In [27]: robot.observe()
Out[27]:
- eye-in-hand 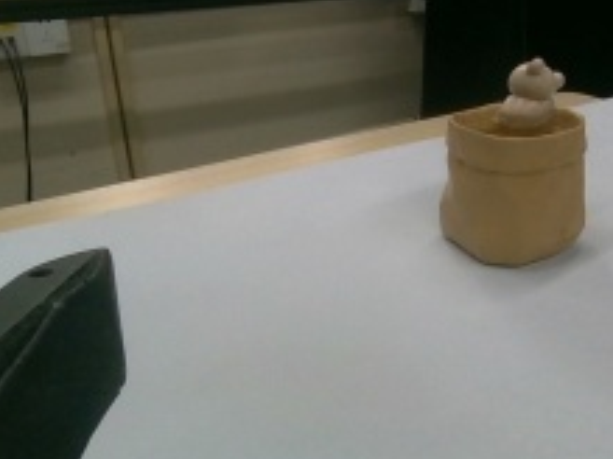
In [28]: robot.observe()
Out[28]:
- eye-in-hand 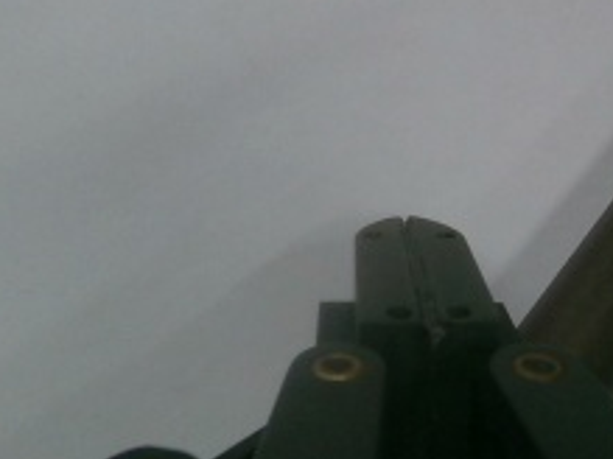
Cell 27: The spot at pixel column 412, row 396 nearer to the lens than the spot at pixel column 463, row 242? yep
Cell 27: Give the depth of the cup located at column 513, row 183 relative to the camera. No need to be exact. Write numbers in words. twelve inches
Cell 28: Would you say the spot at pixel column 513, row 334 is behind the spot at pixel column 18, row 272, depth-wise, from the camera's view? nope
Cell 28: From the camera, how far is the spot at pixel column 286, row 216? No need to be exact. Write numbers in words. five inches
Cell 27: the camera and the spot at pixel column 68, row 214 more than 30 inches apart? nope
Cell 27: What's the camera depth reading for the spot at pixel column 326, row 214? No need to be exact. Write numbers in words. sixteen inches
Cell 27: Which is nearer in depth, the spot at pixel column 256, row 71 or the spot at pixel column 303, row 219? the spot at pixel column 303, row 219
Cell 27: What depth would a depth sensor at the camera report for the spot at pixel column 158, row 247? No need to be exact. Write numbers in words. fifteen inches
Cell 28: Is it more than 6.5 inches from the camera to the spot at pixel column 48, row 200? nope
